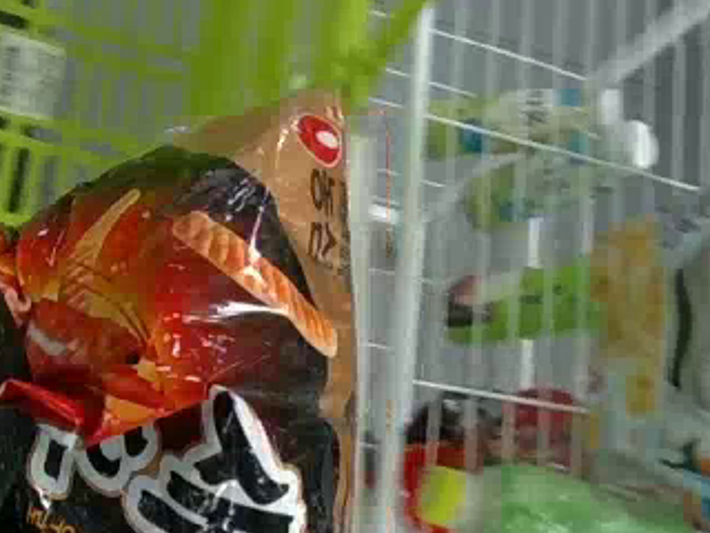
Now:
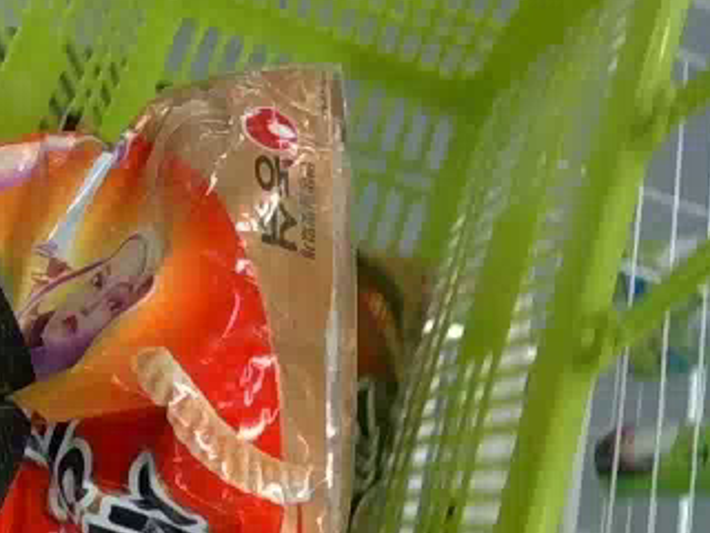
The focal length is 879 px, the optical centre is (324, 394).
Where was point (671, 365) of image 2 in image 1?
[508, 214]
